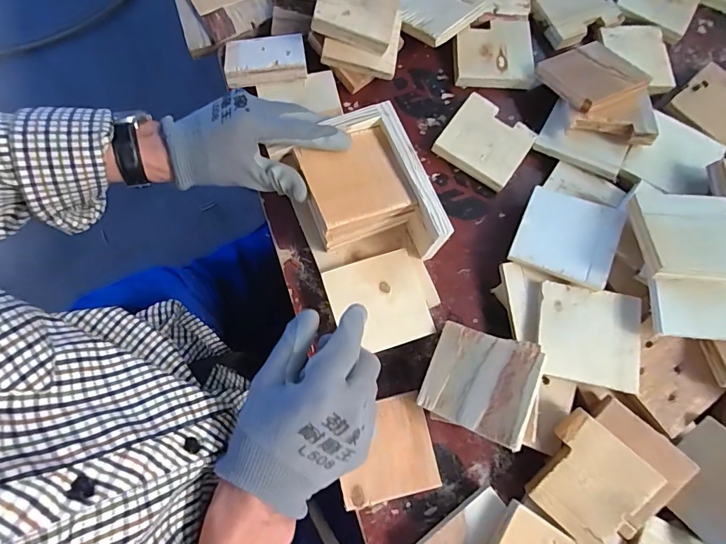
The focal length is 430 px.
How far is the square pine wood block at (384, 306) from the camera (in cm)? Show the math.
Opposite edges: (335, 322), (434, 289)
Actual size ≈ 10.3 cm
Size in the image = √((434 − 335)² + (322 − 289)²) = 104 px
Distance = focal length × actual size / size in the image = 430 × 10.3 / 104 = 42.6 cm
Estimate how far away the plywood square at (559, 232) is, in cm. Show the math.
Opposite edges: (520, 223), (616, 252)
Actual size ≈ 10.2 cm
Size in the image = √((616 − 520)² + (252 − 223)²) = 100 px
Distance = focal length × actual size / size in the image = 430 × 10.2 / 100 = 43.9 cm
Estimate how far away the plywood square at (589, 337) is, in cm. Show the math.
Opposite edges: (543, 282), (637, 393)
Actual size ≈ 13.9 cm
Size in the image = √((637 − 543)² + (393 − 282)²) = 145 px
Distance = focal length × actual size / size in the image = 430 × 13.9 / 145 = 41.2 cm
